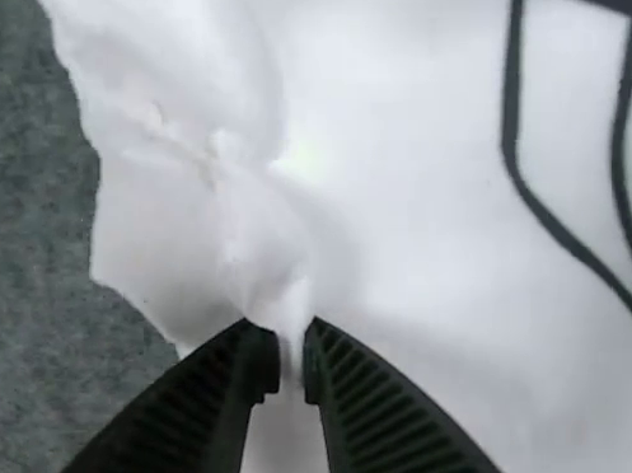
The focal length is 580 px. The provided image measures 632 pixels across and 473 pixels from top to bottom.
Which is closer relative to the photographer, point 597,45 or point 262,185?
point 597,45

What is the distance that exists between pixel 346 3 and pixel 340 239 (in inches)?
2.04

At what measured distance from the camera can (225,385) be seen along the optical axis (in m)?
0.108

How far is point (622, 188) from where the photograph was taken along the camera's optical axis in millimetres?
124

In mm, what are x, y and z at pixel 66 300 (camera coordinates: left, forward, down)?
(72, 167, 19)

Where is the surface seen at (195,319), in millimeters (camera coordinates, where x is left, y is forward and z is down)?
(32, 153, 22)

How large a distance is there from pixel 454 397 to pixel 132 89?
108 mm

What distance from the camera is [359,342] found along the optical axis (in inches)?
4.78

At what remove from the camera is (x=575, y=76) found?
116 mm

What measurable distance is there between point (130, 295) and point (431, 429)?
94 millimetres

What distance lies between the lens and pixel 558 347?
14.1cm

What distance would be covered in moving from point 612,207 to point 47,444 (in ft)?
0.631

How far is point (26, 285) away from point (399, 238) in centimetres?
10.8

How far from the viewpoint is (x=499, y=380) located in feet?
0.476

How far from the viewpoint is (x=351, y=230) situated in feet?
0.449

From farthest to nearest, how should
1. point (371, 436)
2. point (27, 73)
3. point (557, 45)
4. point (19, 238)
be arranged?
point (19, 238), point (27, 73), point (557, 45), point (371, 436)

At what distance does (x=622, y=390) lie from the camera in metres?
0.143

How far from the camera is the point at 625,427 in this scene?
0.483ft

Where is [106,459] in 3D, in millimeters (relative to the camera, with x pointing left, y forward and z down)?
(32, 87, 34)

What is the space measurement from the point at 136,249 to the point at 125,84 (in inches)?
1.64

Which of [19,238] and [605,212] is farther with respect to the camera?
[19,238]

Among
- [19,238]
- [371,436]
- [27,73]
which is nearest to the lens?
[371,436]
